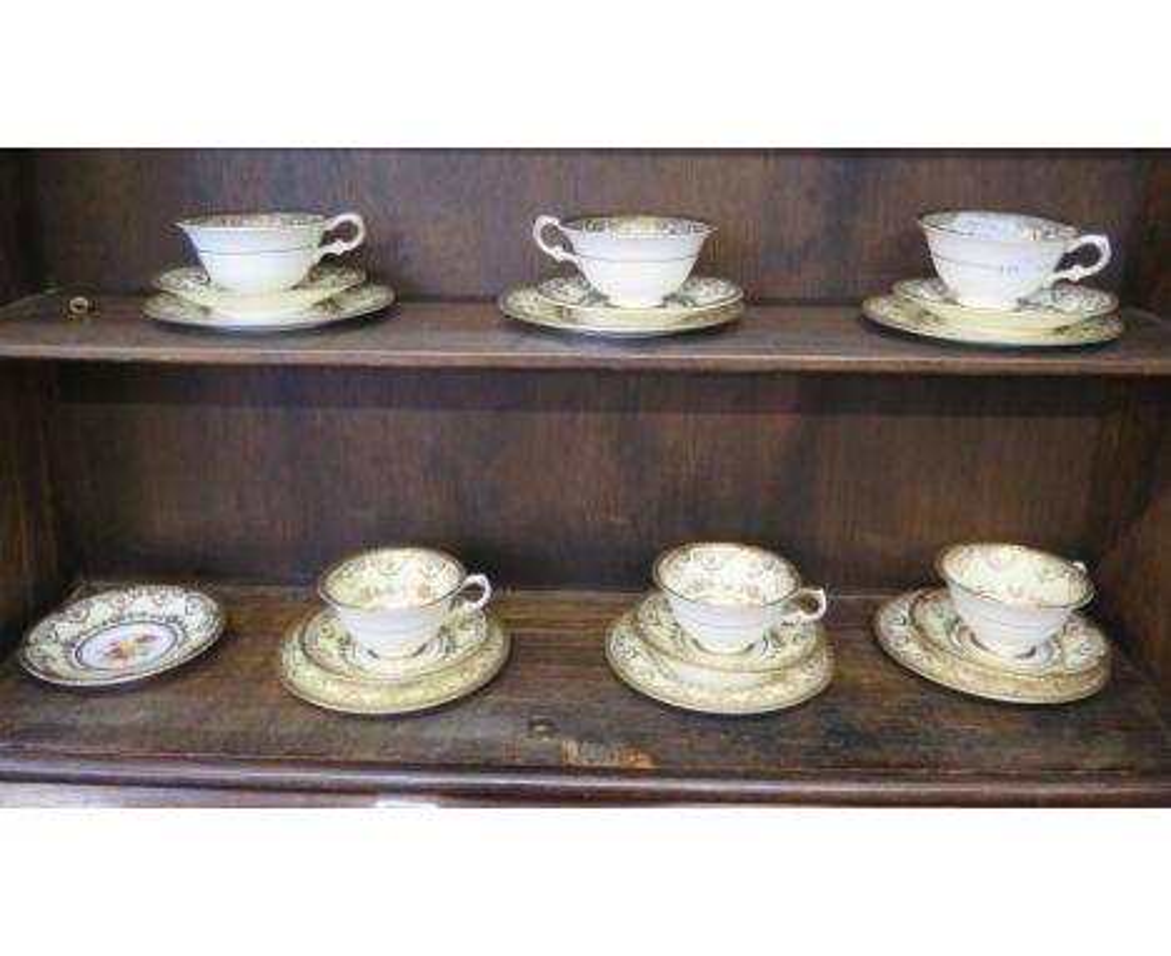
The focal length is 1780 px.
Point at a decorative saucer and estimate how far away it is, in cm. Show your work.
Pixel: (979, 336)
Opposite edges: (864, 314), (1114, 339)
Apparent size = √((1114 - 864)² + (339 - 314)²) = 251 px
Real size ≈ 16.6 cm
Depth = focal length · real size / apparent size = 1780 · 16.6 / 251 = 117.7 cm
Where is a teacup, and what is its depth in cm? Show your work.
Pixel: (1004, 254)
Opposite edges: (932, 251), (1109, 259)
Apparent size = √((1109 - 932)² + (259 - 251)²) = 177 px
Real size ≈ 11.4 cm
Depth = focal length · real size / apparent size = 1780 · 11.4 / 177 = 114.6 cm
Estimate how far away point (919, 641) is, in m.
1.267
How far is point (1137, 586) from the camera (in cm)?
126.3
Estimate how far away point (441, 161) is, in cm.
123.2
